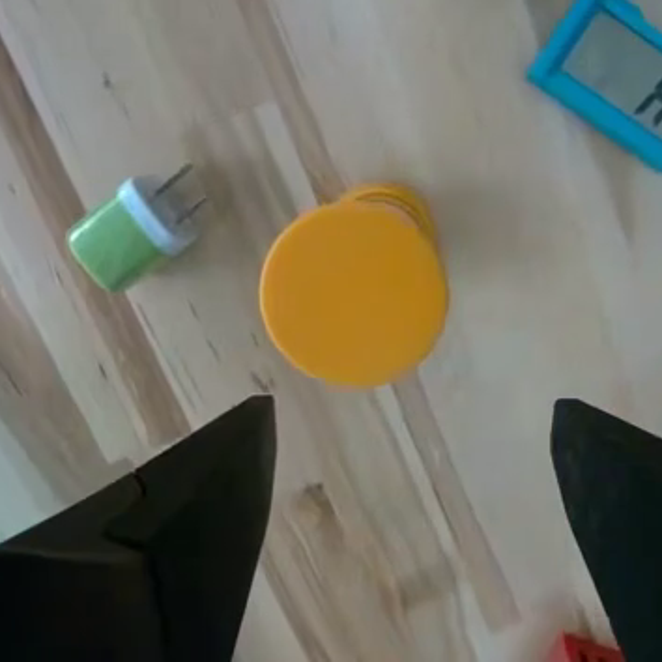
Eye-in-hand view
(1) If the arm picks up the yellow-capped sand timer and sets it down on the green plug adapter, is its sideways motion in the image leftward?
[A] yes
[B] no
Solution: [A]
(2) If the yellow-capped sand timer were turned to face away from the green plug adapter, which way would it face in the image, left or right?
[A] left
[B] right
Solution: [B]
